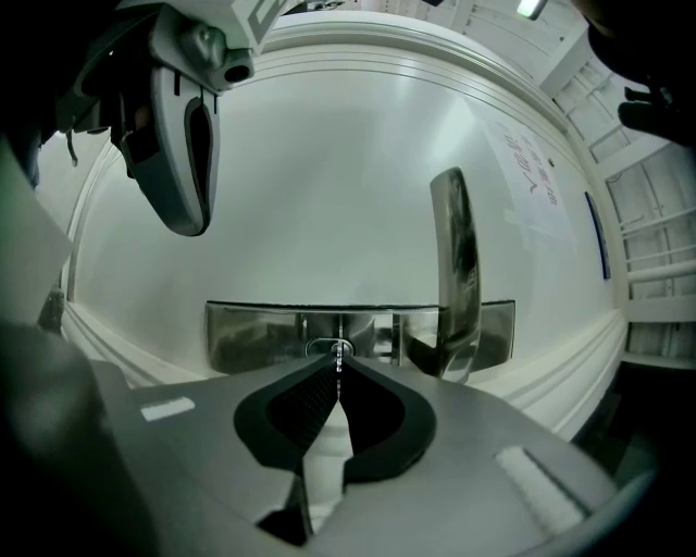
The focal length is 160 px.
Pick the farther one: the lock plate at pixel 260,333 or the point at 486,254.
point at 486,254
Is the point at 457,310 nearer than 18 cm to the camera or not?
Yes
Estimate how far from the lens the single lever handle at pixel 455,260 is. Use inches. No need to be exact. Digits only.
3
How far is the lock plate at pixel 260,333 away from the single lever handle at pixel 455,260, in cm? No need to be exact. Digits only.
16
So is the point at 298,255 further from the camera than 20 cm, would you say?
No
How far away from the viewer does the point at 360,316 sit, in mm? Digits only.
134
